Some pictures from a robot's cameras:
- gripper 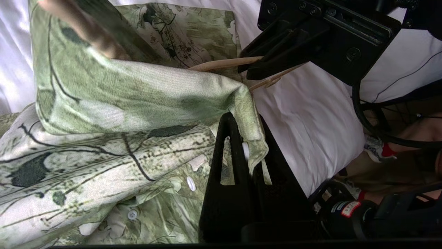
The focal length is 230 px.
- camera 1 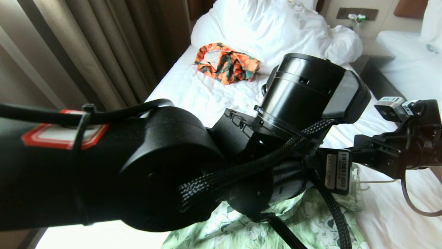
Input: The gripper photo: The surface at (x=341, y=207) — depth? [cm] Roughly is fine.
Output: 42
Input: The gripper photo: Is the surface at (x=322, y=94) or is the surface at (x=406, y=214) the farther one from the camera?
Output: surface at (x=322, y=94)
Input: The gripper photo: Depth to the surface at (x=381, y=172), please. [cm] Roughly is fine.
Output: 129
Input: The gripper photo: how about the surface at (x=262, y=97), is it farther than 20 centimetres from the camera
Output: Yes.
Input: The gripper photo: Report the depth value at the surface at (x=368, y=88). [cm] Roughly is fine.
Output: 89
